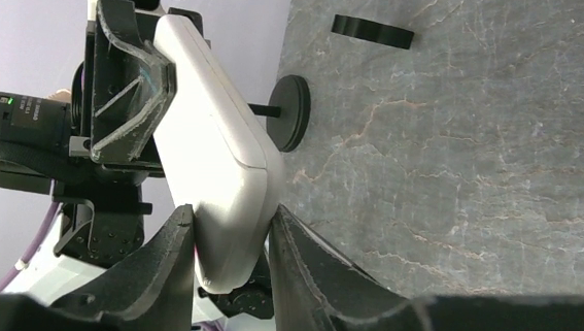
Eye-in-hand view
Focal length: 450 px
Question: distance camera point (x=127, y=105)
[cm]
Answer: It's 22.0 cm away.

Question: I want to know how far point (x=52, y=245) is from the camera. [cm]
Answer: About 36.3 cm.

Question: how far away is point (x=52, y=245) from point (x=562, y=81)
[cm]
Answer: Approximately 41.0 cm.

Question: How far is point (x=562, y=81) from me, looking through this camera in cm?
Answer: Its depth is about 32.0 cm.

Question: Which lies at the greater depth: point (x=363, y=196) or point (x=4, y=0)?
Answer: My answer is point (x=4, y=0).

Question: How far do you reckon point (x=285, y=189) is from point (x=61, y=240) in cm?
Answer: Close to 36.2 cm.

